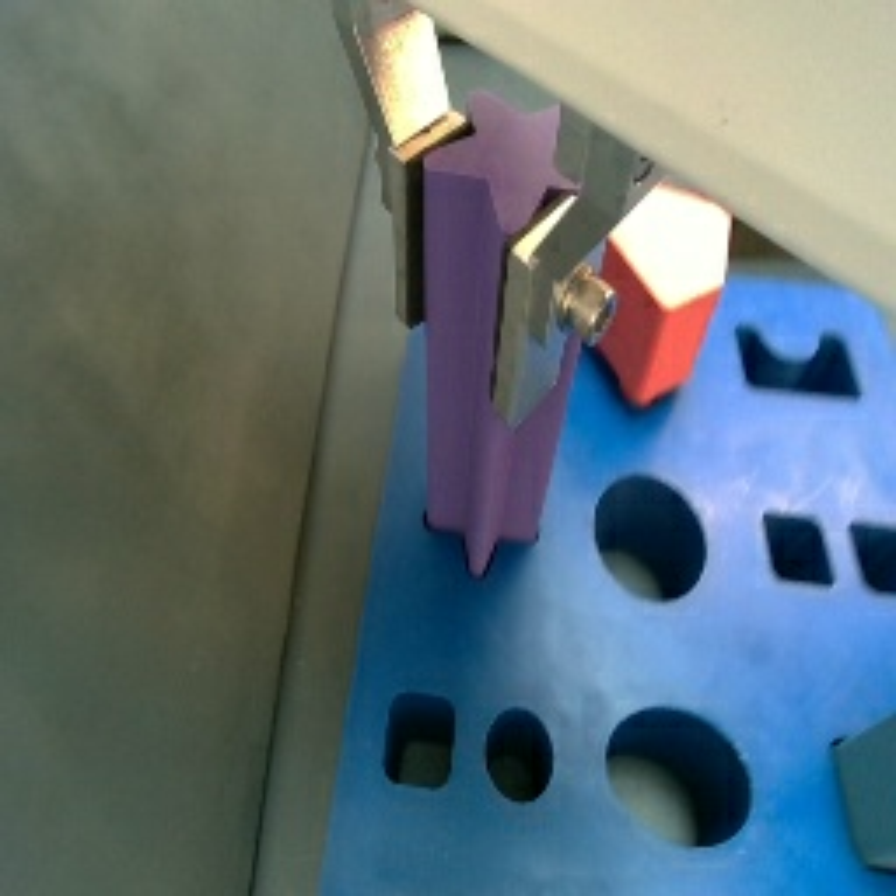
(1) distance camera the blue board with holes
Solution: 7.6in
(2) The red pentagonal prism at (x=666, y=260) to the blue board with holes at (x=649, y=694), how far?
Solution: 4.9in
